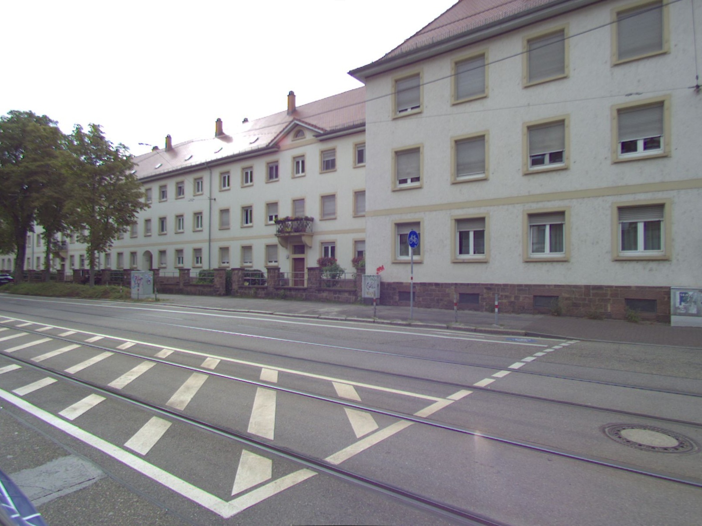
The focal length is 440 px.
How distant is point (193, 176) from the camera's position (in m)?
37.5

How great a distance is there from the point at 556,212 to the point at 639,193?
234 centimetres

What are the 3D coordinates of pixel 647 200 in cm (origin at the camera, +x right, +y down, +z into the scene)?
(892, -185, 1336)

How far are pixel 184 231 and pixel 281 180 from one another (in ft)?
40.1

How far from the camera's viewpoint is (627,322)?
13595 mm

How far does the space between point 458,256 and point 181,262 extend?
28963 millimetres

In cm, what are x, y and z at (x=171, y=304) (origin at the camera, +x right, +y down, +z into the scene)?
(-907, 206, 2190)

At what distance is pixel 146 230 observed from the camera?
42169 millimetres

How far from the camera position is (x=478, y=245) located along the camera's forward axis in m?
16.9

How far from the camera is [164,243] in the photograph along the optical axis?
39.9 m

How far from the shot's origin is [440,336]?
11303 mm

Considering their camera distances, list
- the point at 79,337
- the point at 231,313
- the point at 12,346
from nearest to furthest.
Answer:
the point at 12,346 < the point at 79,337 < the point at 231,313

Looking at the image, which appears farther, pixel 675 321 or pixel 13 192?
pixel 13 192

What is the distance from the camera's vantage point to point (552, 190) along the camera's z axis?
1493 centimetres

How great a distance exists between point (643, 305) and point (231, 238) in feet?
91.2

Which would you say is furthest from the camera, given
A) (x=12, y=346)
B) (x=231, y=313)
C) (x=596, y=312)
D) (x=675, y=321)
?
(x=231, y=313)

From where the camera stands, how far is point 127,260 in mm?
43843

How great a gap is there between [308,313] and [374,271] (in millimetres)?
3608

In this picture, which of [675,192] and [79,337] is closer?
[79,337]

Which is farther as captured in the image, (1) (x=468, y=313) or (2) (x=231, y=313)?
(2) (x=231, y=313)

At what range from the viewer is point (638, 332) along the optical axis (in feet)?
39.8

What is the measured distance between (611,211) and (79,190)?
28.5 metres

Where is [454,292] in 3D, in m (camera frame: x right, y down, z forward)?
(3.97, 1.09, 16.86)
